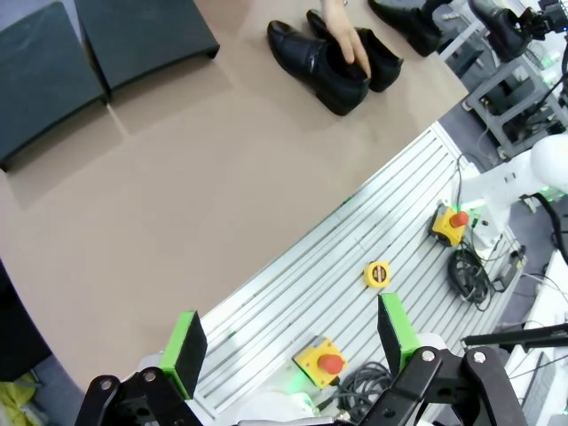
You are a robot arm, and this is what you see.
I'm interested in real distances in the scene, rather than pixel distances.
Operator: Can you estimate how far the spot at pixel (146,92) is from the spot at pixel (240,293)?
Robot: 0.421 m
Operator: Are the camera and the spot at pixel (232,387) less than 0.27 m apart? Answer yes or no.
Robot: no
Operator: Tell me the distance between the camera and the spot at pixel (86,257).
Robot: 0.420 m
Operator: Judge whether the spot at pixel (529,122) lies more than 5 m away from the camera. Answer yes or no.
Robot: no
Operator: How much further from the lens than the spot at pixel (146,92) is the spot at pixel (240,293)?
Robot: 0.100 m
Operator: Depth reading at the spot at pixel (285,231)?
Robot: 0.534 m
